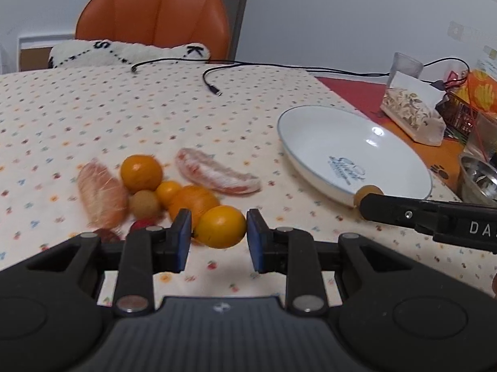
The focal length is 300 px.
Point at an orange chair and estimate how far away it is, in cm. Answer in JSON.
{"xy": [153, 17], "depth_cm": 87.2}
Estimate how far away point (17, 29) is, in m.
1.286
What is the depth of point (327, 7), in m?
1.165
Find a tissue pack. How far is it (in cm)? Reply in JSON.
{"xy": [412, 112], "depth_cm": 48.6}
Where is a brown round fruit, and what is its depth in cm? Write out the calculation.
Pixel: (144, 204)
Opposite edges: (129, 204), (160, 204)
Span in the image = 160 - 129 = 31 px
Actual span ~ 2.5 cm
Depth = focal length * actual span / span in the image = 300 * 2.5 / 31 = 24.2 cm
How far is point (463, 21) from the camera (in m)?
0.631
